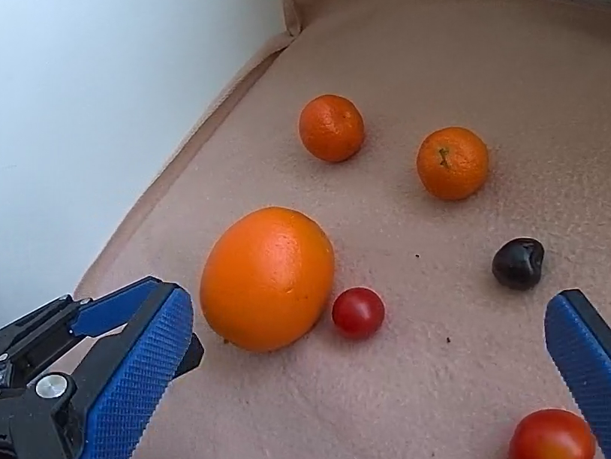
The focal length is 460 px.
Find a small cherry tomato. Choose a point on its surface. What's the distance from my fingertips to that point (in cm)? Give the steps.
Where the fingertips would meet: pixel (369, 292), depth: about 12.9 cm
Small cherry tomato: pixel (359, 311), depth: about 20.8 cm
Forward = object depth - fingertip depth = 20.8 - 12.9 = 7.9 cm
Right of the fingertips: about -0.4 cm
Down from the fingertips: about 3.2 cm
Total distance = sqrt(forward^2 + right^2 + down^2) = sqrt(7.9^2 + (-0.4)^2 + 3.2^2) = 8.5 cm
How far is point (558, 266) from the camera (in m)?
0.19
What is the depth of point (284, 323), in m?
0.20
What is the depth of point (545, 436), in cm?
13.4
